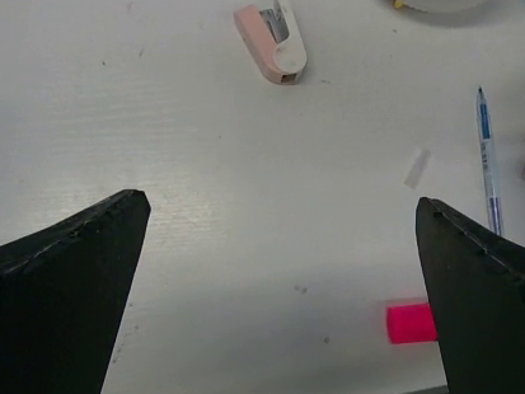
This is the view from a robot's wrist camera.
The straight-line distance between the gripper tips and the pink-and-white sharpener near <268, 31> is 24.7 cm.
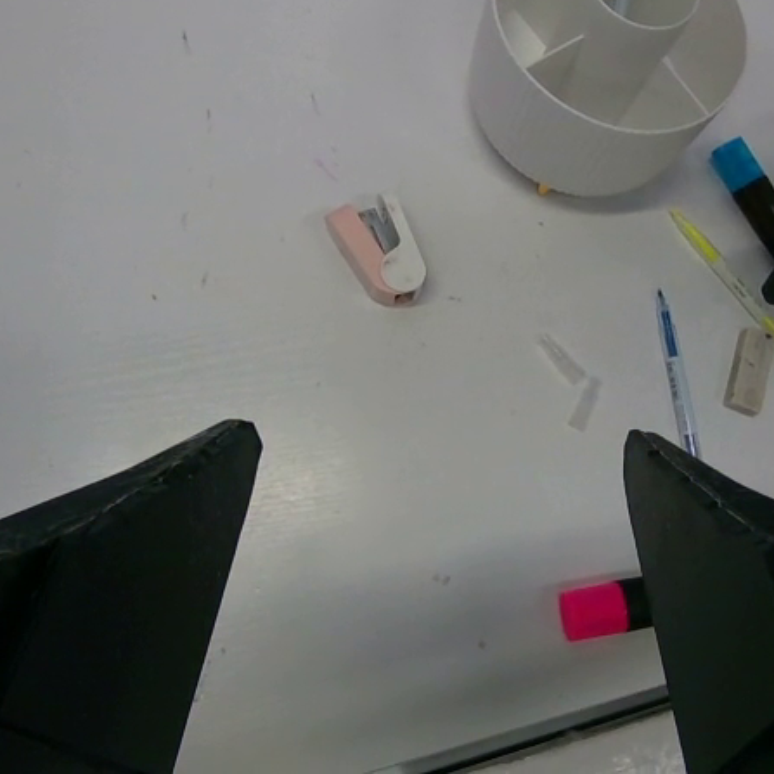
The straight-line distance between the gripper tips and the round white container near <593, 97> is 30.8 cm.
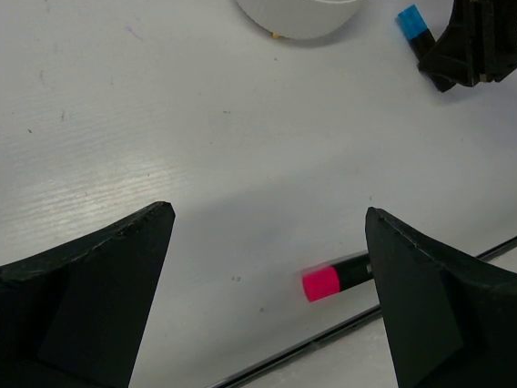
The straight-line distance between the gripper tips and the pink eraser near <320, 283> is 22.1 cm.
